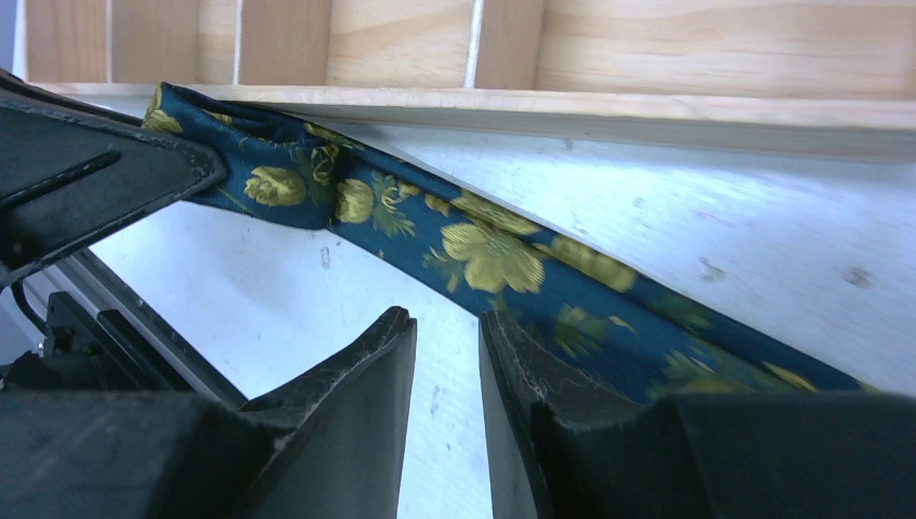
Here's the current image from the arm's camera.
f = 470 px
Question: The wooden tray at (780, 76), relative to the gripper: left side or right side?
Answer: I'd say right.

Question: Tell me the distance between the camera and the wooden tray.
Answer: Approximately 0.14 m.

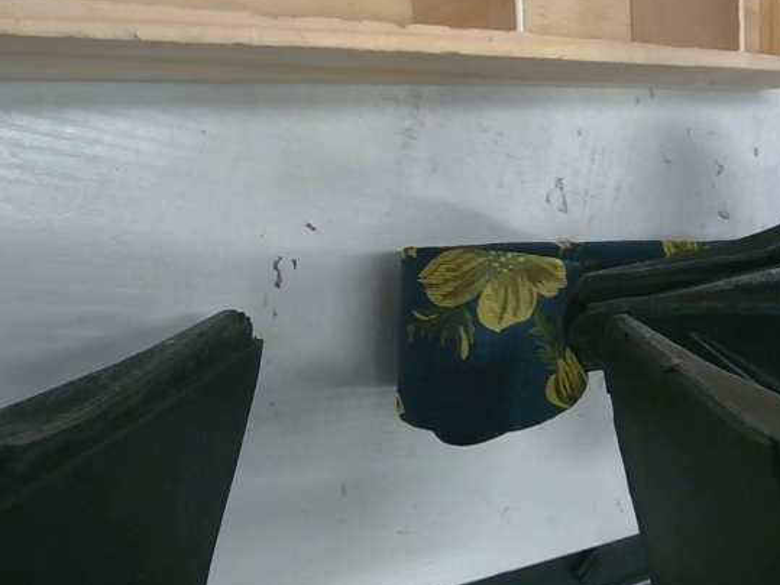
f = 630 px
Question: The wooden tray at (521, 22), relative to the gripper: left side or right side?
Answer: I'd say right.

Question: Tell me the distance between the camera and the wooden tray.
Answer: Approximately 0.16 m.

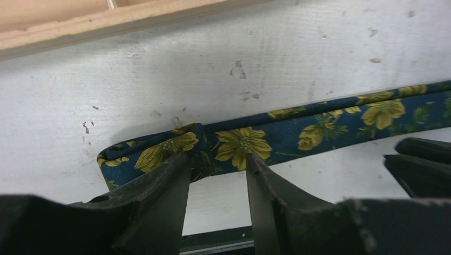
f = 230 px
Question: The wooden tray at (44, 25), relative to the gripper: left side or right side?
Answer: I'd say left.

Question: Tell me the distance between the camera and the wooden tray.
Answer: Approximately 0.09 m.

